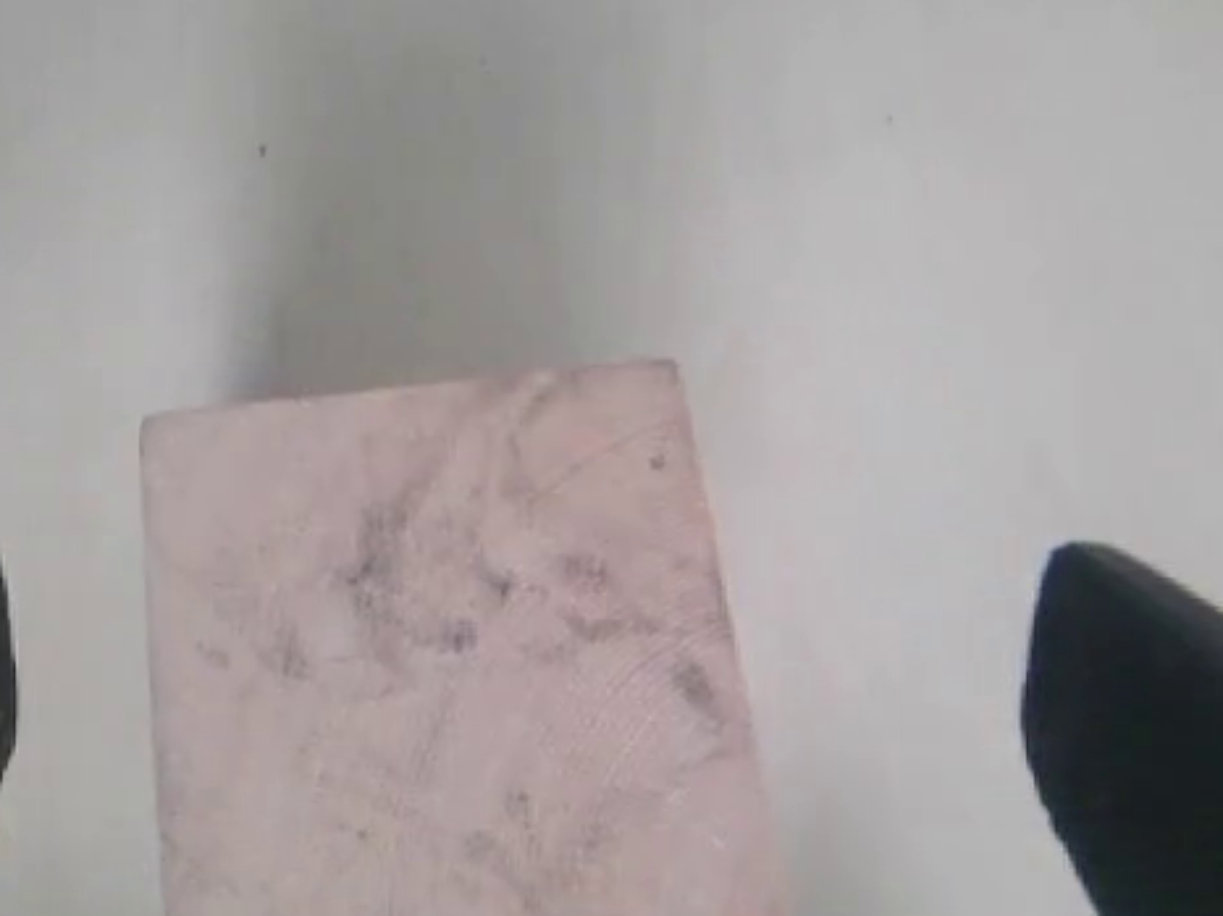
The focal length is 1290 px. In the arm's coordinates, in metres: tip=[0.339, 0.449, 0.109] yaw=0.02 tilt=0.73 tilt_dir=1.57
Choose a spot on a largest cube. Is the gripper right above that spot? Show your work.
Largest cube: pixel (455, 654)
Going straight down, the gripper lands at: (494, 670)
Offset right in the picture ≈ -0.006 m
Offset up in the picture ≈ 0.001 m
Picture right, in the arm's axes = (cos(yaw), sin(yaw)) = (cos(0.02), sin(0.02)) = (1.000, 0.020)
Picture up, in the arm's axes = (-sin(yaw), cos(yaw)) = (-0.020, 1.000)
Move = offset right × picture right + offset up × picture up = -0.006 × (1.000, 0.020) + 0.001 × (-0.020, 1.000) = (-0.006, 0.001) m
New position = tip + move = (0.339, 0.449) + (-0.006, 0.001) = (0.333, 0.450) m
Distance to move = √((-0.006)² + 0.001²) = 0.006 m
Lined up (within 0.02 m)? 0.006 < 0.02, so yes
